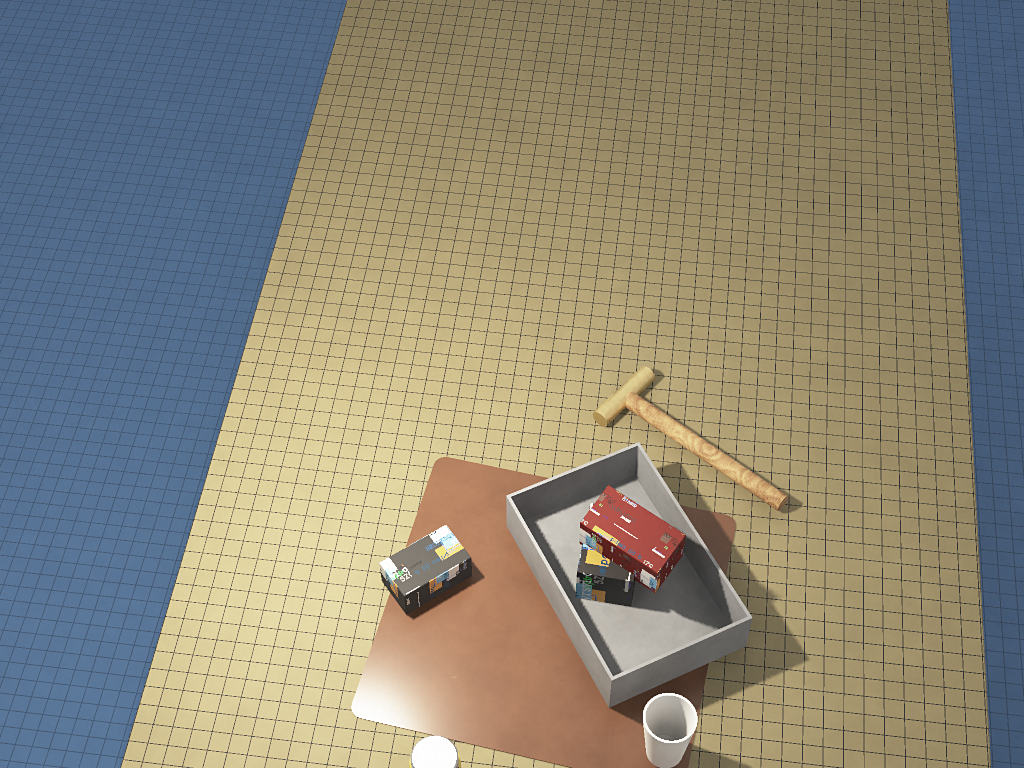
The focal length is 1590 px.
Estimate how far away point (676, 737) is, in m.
1.975
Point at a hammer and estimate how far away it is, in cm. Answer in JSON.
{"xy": [683, 436], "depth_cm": 223.7}
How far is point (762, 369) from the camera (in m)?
2.339
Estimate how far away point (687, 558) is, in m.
2.139
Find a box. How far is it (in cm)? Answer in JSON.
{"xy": [426, 569], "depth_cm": 207.8}
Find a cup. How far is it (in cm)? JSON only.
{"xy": [668, 726], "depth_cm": 196.8}
